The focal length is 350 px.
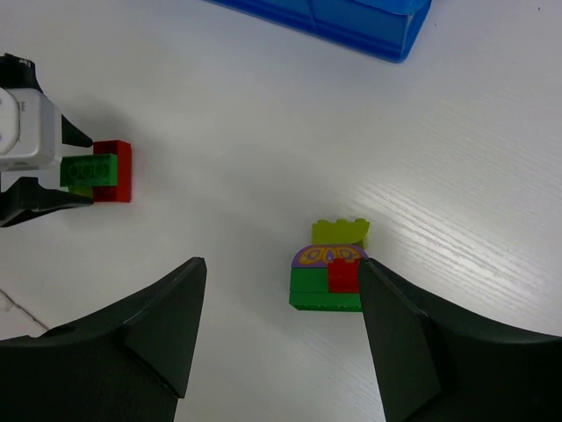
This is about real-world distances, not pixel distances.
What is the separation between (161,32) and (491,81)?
12.81 inches

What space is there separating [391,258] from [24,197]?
0.287m

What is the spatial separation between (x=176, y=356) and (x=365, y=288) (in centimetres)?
7.3

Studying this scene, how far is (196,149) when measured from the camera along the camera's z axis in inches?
13.78

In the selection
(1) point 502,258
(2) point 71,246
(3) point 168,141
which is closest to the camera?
(1) point 502,258

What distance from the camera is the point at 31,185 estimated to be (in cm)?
24.2

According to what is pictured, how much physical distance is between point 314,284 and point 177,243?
15.9cm

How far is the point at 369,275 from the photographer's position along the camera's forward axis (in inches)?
5.12

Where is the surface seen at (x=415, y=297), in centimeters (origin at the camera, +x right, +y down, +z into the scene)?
(3.6, 2.3, 9.6)

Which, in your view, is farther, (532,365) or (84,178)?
(84,178)

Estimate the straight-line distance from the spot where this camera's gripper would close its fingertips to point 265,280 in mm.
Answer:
184

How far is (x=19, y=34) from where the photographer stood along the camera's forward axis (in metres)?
0.412

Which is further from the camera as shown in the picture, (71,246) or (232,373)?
(71,246)

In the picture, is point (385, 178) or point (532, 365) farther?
point (385, 178)

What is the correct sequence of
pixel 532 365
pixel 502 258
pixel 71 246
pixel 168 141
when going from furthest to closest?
pixel 71 246
pixel 168 141
pixel 502 258
pixel 532 365

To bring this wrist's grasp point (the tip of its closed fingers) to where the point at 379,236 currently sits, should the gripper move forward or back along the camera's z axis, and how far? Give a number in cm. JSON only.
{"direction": "forward", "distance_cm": 15.5}

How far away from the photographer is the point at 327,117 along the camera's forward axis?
318 mm

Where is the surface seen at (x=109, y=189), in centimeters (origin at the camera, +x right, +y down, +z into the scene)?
(-18.1, -2.6, 34.9)

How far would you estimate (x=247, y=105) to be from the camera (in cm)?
33.8

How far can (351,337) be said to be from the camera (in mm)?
307

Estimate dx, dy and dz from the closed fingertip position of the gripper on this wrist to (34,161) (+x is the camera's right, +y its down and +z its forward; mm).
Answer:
(-141, -52, 46)

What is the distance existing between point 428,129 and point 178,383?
0.275 m

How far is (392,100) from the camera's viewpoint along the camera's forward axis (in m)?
0.304

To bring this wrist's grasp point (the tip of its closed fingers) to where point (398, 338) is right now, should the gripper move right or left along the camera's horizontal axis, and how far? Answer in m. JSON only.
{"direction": "right", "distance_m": 0.034}

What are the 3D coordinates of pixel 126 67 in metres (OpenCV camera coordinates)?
(-0.176, -0.161, 0.374)

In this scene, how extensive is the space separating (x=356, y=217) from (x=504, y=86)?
16.3cm

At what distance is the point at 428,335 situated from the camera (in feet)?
0.253
